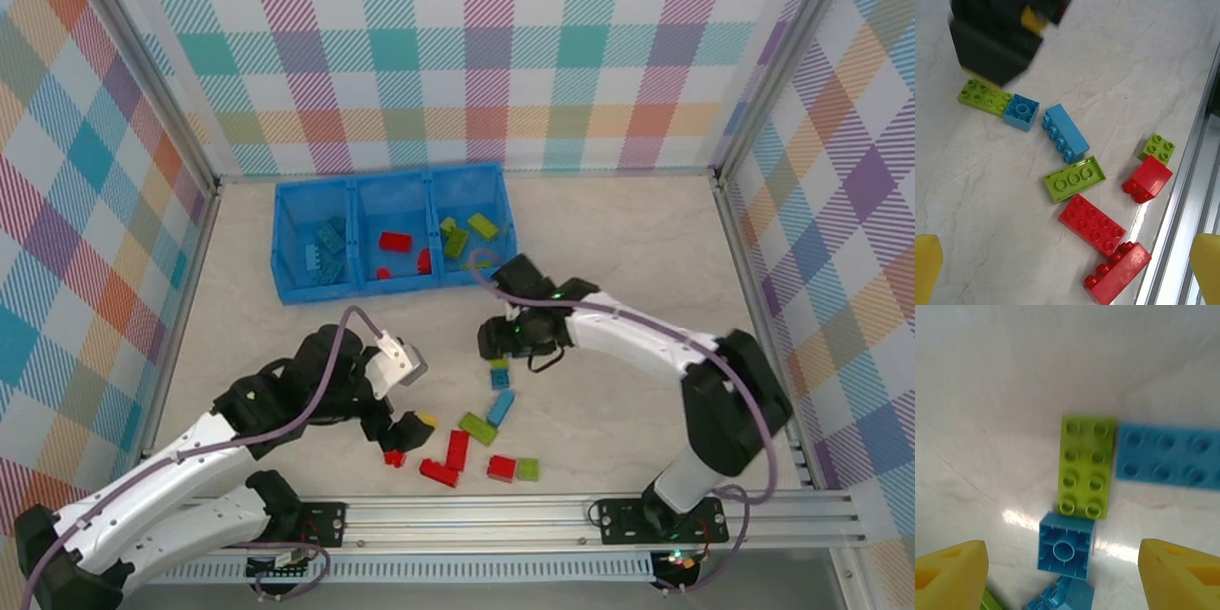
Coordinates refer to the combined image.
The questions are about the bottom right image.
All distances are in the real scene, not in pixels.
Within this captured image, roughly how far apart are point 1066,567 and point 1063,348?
134 millimetres

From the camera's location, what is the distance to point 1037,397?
161 mm

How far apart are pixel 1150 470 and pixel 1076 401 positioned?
61 millimetres

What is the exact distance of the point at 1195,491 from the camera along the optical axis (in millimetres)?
149

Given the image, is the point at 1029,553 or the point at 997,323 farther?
the point at 1029,553

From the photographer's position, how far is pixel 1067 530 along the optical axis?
151mm

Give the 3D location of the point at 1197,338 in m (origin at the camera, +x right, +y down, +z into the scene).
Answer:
(0.071, -0.064, 0.137)

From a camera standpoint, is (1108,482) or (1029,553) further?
(1029,553)

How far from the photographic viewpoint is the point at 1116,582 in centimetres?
16.9

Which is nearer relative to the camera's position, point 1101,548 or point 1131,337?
point 1131,337

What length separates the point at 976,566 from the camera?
3.24 inches

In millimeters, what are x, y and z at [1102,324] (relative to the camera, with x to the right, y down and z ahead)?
(21, -78, 146)

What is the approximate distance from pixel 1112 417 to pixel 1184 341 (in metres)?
0.056

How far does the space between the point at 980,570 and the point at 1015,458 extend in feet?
0.307

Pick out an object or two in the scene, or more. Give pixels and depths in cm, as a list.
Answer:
- lime brick (1088, 465): 15.0 cm

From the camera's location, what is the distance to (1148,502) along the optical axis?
0.512 ft

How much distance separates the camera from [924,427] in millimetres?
183

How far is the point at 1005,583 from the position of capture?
7.42 inches
